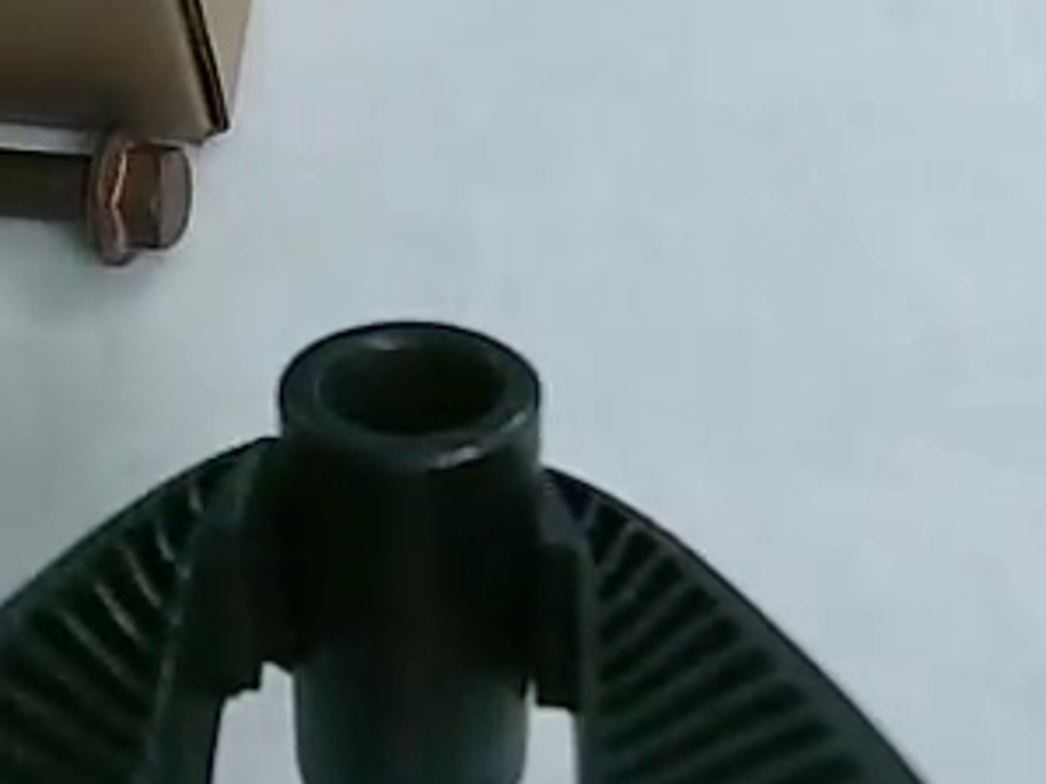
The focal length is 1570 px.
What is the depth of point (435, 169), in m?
0.233
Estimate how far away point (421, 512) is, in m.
0.118
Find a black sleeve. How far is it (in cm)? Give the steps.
Pixel: (404, 512)
Edge pixels: (283, 588), (580, 569)
Apparent size = √((580 - 283)² + (588 - 569)²) = 298 px
Real size ≈ 2.4 cm
Distance from the camera = focal length · real size / apparent size = 1570 · 2.4 / 298 = 12.6 cm
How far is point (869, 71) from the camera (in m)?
0.240
